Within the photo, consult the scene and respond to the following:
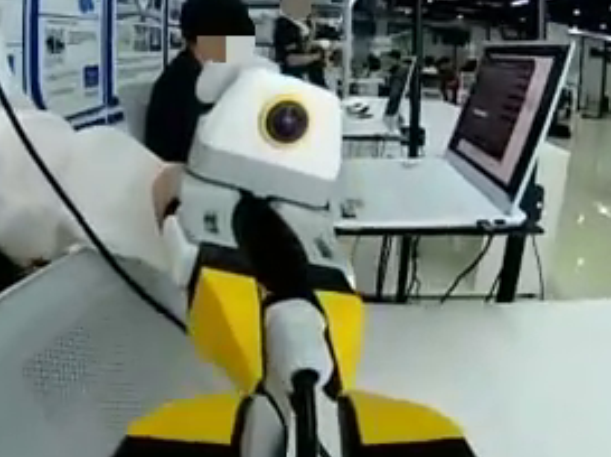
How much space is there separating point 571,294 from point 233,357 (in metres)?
2.423

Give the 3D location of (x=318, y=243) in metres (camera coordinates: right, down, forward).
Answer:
(0.006, 0.007, 0.220)

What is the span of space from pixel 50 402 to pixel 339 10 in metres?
4.519

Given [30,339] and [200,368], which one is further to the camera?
[200,368]

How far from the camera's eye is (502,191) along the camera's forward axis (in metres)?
0.611

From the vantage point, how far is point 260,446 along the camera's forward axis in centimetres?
38.4

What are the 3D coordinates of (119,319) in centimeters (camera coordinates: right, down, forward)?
(-12.0, 6.1, 28.5)

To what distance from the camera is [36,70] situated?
1.686 metres

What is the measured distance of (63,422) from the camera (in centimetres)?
21.4

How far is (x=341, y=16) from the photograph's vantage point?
415.4 cm

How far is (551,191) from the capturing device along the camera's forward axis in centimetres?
189.7

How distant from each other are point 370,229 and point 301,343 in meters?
0.446

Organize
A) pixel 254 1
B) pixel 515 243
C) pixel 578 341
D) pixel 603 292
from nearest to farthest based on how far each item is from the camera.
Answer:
pixel 578 341, pixel 515 243, pixel 603 292, pixel 254 1

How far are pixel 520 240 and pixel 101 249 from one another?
0.681 m

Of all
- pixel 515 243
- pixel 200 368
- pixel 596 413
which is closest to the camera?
pixel 200 368

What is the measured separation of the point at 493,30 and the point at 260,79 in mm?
5033

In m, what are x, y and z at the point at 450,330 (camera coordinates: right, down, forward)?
(0.194, 0.139, 0.603)

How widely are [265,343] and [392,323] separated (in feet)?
1.607

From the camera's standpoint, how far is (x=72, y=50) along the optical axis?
1.951 meters

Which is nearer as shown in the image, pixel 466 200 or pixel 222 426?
pixel 222 426

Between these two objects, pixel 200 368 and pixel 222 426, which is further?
pixel 200 368

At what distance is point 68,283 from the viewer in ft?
0.840

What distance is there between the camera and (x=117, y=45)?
2403mm
